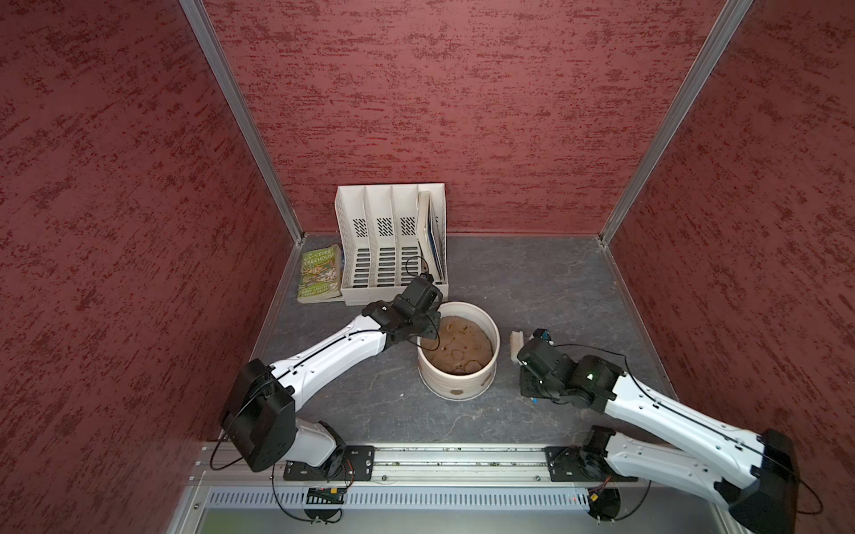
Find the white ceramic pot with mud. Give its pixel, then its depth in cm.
(460, 364), 80.0 cm
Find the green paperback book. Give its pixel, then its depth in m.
(319, 280), 1.049 m
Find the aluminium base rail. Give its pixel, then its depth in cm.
(392, 464), 76.9 cm
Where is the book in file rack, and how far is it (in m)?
(430, 238), 0.920 m
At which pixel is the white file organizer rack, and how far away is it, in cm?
(395, 235), 113.9 cm
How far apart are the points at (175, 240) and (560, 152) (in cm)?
103.4
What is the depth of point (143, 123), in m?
0.609
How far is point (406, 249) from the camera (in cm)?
118.2
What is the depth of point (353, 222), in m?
1.102
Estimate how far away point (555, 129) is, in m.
0.945
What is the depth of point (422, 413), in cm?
83.3
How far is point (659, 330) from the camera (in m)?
0.983
